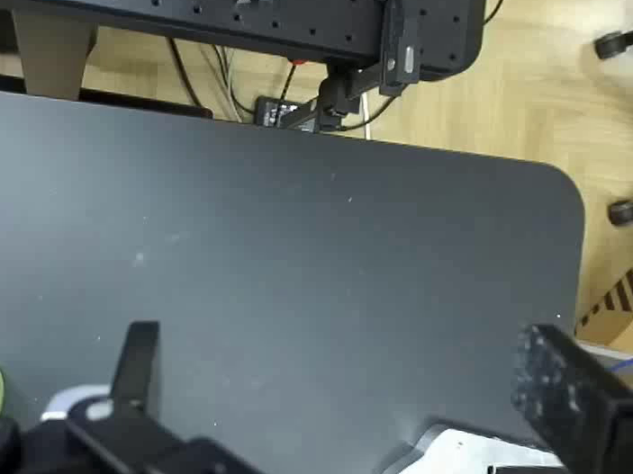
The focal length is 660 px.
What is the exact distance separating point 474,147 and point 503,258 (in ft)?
3.122

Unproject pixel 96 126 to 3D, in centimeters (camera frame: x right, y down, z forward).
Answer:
(-17.6, -9.0, 51.7)

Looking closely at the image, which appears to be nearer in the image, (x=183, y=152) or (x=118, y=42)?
(x=183, y=152)

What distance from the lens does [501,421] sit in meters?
0.668

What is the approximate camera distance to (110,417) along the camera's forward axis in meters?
0.108

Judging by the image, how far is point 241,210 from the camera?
56.4 centimetres

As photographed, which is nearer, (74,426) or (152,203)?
(74,426)

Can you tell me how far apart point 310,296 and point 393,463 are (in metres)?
0.179

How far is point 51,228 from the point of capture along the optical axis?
503mm

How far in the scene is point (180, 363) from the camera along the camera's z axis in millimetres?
544

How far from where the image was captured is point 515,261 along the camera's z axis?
67.1cm

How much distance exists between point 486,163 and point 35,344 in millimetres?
440

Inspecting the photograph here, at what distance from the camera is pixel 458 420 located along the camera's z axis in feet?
2.130

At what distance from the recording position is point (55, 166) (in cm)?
50.4

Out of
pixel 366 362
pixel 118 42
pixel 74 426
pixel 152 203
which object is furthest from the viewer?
pixel 118 42

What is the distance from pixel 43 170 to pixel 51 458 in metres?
0.441

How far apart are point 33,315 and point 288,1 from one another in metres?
0.313

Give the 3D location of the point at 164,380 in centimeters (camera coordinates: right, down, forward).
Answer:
(-12.8, 12.0, 53.9)

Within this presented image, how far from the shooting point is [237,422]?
564 mm

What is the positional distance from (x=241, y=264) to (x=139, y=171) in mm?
118

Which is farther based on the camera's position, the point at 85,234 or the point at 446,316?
the point at 446,316

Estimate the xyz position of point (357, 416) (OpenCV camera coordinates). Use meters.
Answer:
(0.037, 0.165, 0.609)

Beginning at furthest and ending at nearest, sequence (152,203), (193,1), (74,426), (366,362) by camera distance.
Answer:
(366,362) → (152,203) → (193,1) → (74,426)
